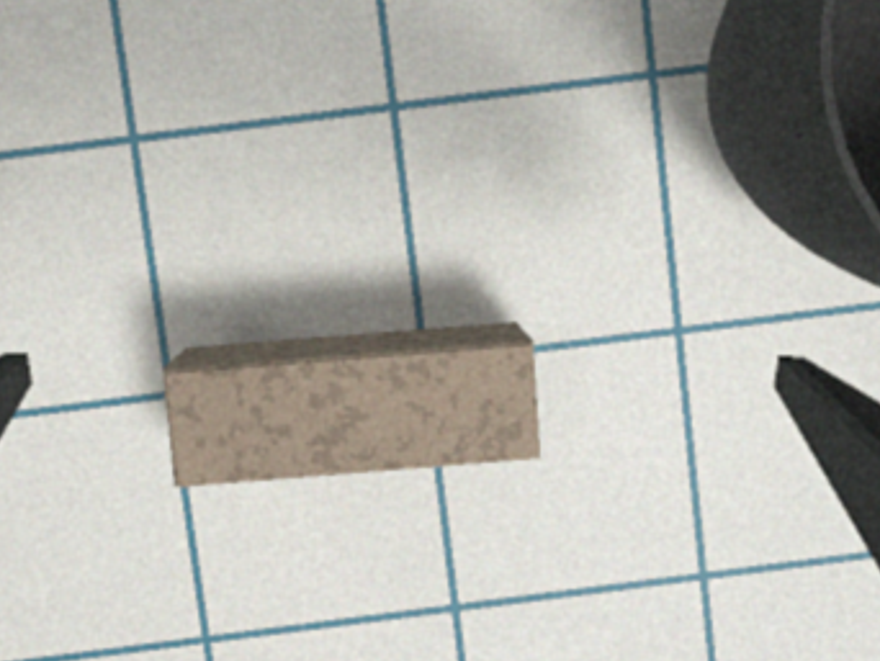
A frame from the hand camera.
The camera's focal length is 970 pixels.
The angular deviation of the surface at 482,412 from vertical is 90 degrees.
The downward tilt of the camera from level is 80 degrees.
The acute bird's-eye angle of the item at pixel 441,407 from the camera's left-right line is 4 degrees.
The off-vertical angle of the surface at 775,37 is 1 degree.
